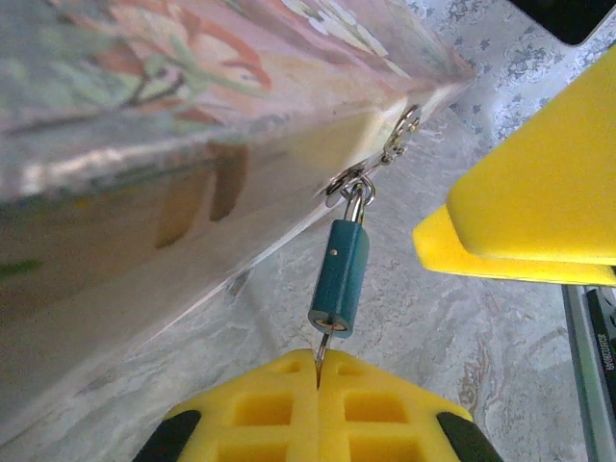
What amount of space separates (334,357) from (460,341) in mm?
136

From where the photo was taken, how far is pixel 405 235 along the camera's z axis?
0.23 m

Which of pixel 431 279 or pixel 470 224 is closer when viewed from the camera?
pixel 470 224

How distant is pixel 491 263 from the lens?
0.12 meters

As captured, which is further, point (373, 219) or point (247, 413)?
point (373, 219)

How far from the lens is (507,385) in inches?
7.77

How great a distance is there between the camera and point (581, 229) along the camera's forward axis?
0.07m

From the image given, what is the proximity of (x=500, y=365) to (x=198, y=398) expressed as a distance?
19.0 centimetres

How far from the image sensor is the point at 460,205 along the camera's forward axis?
0.266 feet

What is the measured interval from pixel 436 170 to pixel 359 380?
28.5cm

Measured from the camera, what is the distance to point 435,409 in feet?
0.21

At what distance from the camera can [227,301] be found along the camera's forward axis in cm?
12.8

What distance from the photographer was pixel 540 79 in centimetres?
51.0

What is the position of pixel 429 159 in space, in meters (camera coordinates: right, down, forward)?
(0.105, -0.065, 0.338)

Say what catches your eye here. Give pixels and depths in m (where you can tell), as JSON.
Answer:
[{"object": "flowered pink box", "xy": [145, 144]}, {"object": "teal padlock", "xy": [339, 274], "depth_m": 0.095}, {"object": "key", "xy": [322, 349], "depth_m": 0.089}, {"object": "metal hasp", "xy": [348, 184], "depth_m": 0.103}]

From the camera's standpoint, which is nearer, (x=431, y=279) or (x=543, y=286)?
(x=431, y=279)

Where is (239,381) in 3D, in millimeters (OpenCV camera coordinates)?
(-14, 30, 74)

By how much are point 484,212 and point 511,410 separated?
15.7 centimetres
